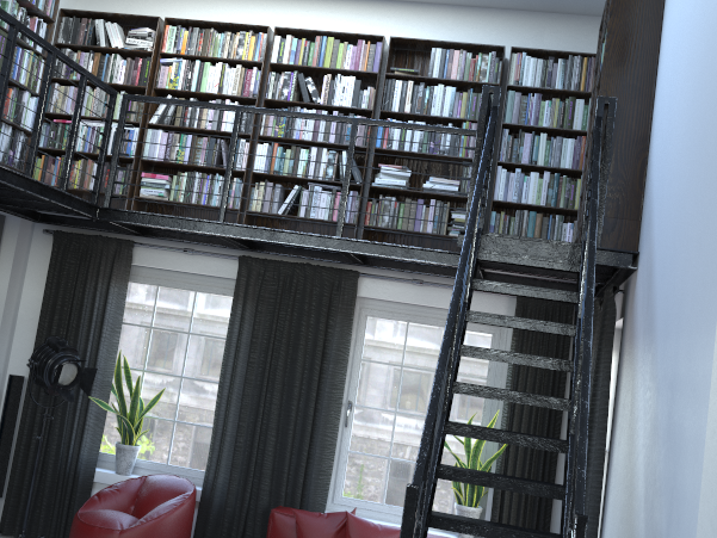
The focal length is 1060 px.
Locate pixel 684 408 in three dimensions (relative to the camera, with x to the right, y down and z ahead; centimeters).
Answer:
(107, 45, 357)

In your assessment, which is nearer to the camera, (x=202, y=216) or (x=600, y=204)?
(x=600, y=204)

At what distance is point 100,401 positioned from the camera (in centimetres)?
792

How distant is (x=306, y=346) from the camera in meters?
7.90

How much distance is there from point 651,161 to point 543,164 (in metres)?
2.07

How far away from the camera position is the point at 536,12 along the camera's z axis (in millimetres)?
8008

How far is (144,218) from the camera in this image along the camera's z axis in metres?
7.32

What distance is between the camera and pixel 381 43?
7.89m

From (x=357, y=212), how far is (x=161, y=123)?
1706 millimetres

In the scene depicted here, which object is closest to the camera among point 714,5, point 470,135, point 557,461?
point 714,5

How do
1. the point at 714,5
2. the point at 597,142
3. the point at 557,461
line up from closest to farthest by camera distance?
the point at 714,5 < the point at 597,142 < the point at 557,461

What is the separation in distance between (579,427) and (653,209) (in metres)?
1.63

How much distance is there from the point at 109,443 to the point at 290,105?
2997mm

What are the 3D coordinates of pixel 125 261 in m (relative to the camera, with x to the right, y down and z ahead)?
(-1.82, -0.06, 8.18)

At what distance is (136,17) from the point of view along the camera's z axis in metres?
8.22

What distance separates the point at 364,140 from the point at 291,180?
2.14 ft

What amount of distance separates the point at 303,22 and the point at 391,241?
1.90 m

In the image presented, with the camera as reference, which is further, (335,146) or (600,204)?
(335,146)

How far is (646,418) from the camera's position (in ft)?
15.0

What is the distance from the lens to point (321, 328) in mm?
7870

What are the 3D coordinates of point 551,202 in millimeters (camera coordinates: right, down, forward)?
(1369, -478, 7577)

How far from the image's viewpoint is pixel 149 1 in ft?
27.9

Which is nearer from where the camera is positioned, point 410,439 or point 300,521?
point 300,521
